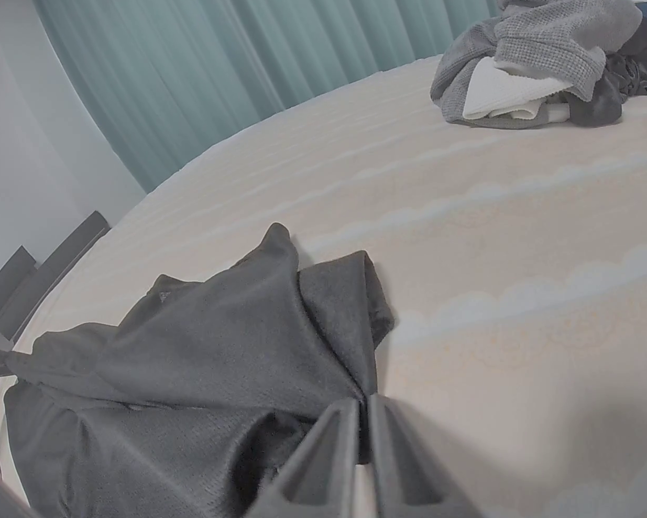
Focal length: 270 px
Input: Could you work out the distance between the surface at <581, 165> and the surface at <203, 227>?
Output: approx. 373 mm
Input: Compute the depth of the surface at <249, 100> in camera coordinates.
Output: approx. 1473 mm
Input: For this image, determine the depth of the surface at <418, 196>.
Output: approx. 169 mm
